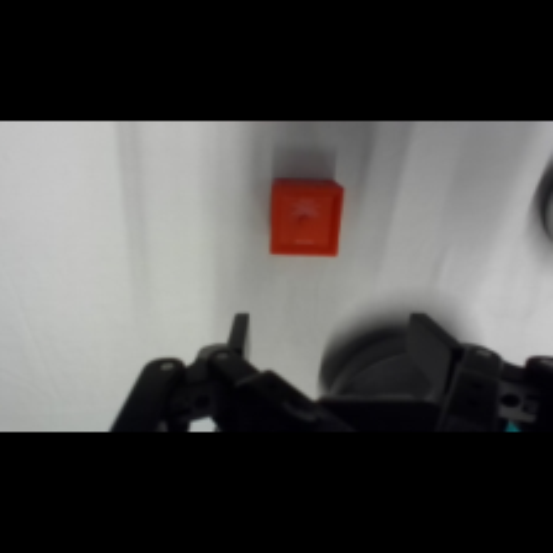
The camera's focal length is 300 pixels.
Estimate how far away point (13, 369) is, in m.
0.367
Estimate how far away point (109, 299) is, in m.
0.325
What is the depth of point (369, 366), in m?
0.317
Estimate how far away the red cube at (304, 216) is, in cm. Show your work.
True span ≈ 5.2 cm
Edges: (273, 216), (340, 218)
Span in the image = √((340 - 273)² + (218 - 216)²) = 67 px
Distance from the camera = focal length × true span / span in the image = 300 × 5.2 / 67 = 23.3 cm
